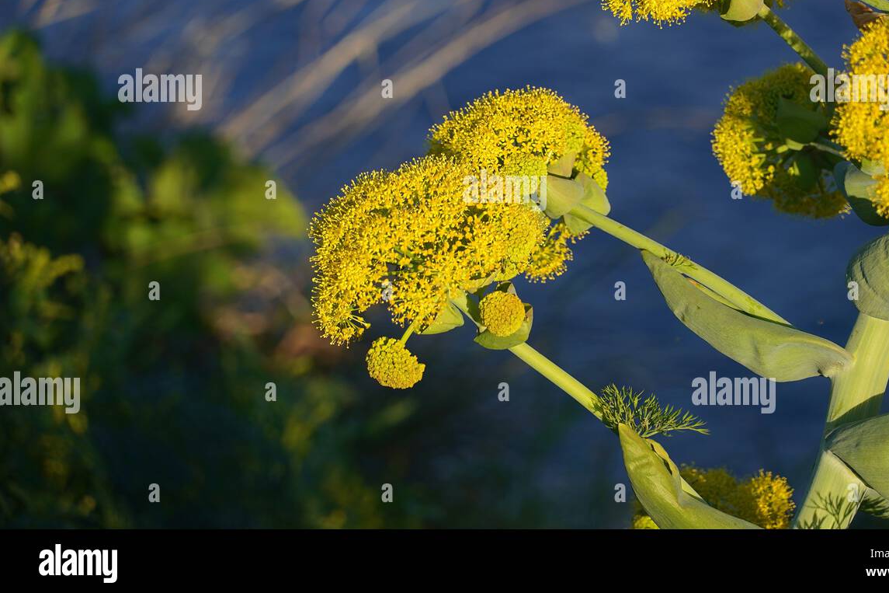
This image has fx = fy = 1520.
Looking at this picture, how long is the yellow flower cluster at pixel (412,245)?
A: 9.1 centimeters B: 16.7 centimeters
A
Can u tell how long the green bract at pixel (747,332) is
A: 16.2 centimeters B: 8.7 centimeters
B
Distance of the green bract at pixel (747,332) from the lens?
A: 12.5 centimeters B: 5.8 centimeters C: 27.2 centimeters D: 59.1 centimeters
D
